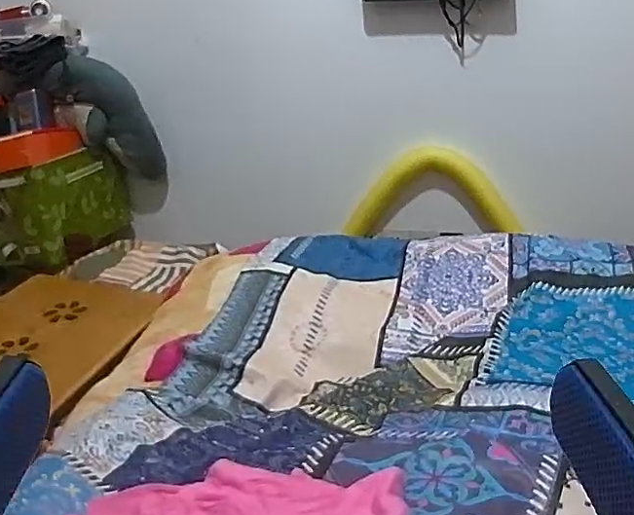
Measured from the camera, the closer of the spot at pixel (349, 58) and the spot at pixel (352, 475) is the spot at pixel (352, 475).
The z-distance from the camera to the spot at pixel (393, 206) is 173.8 cm.
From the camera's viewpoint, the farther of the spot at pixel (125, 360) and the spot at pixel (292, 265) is the spot at pixel (292, 265).
